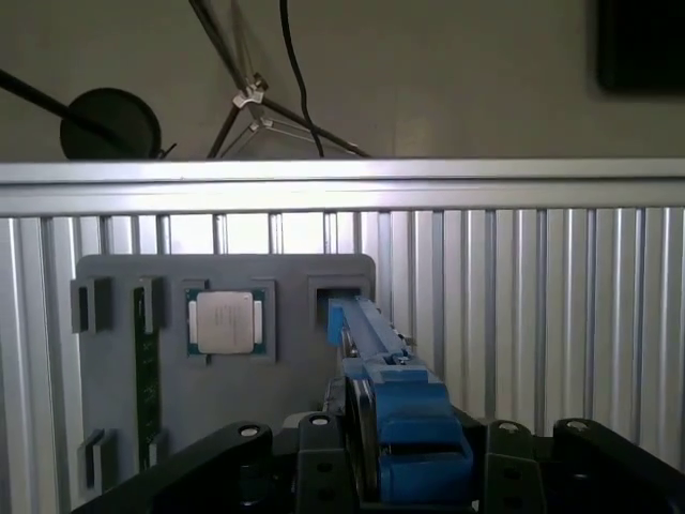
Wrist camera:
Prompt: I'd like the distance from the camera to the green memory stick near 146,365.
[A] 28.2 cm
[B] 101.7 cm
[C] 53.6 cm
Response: [A] 28.2 cm

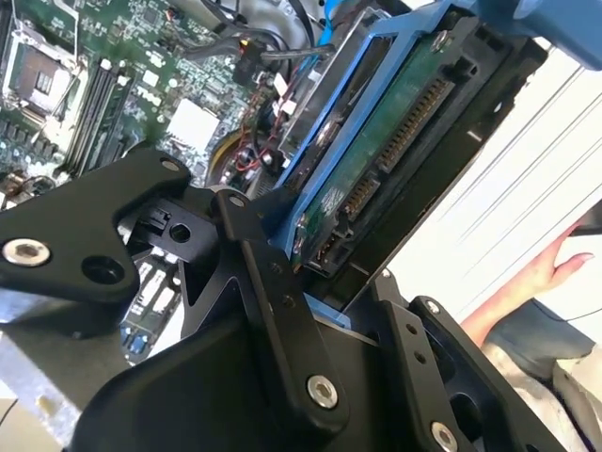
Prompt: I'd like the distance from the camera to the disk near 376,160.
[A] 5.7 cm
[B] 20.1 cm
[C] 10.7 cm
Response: [C] 10.7 cm

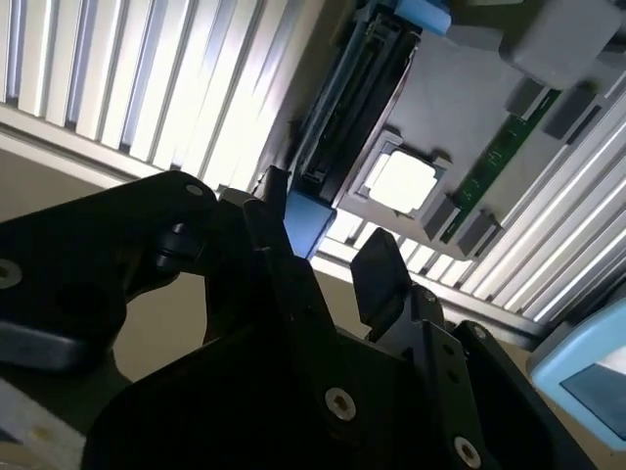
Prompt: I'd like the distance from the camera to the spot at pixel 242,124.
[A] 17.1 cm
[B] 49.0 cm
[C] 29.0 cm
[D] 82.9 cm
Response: [C] 29.0 cm

